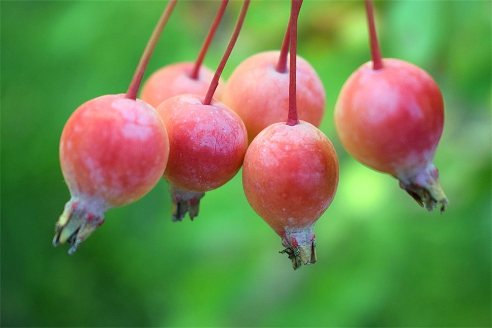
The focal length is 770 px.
Question: What is the depth value of the crabapple fruit @ (107, 162)? Answer in millimetres. Leave out the unit.
Answer: 103

Question: If I drew a straight line from the crabapple fruit @ (107, 162) to point (74, 237), how long would it be? Answer in millimetres. Leave out the unit.
Answer: 12

Question: Would point (321, 142) be more than 40 mm from the camera in this shot? (Y/N)
Answer: Y

Question: Estimate how far from the lens point (74, 237) is. Answer in millimetres. Leave out the unit.
Answer: 107

